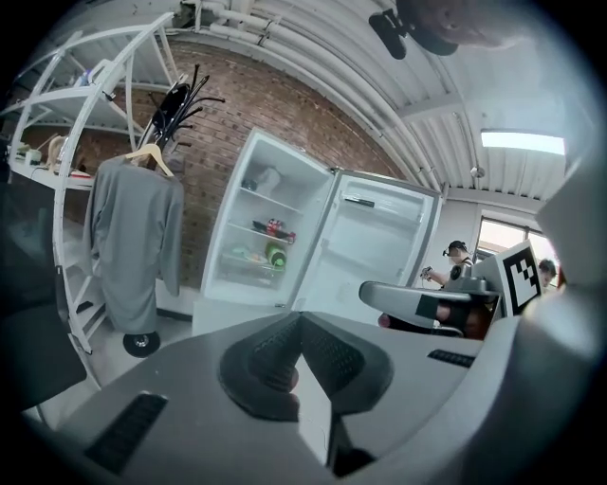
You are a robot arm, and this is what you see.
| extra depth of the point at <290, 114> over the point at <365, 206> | 478 millimetres |
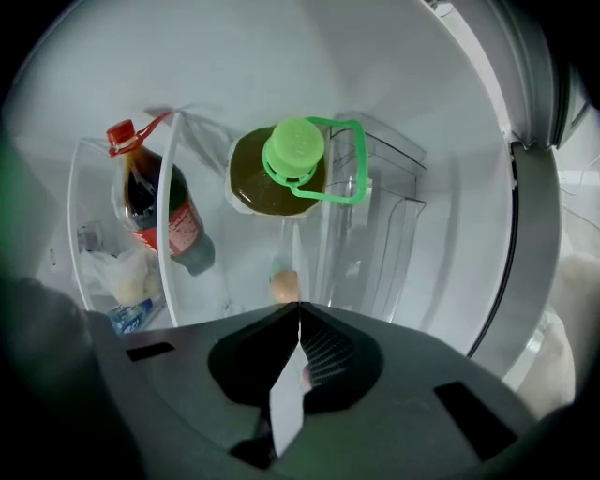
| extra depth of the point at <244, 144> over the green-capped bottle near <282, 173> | 21 millimetres |
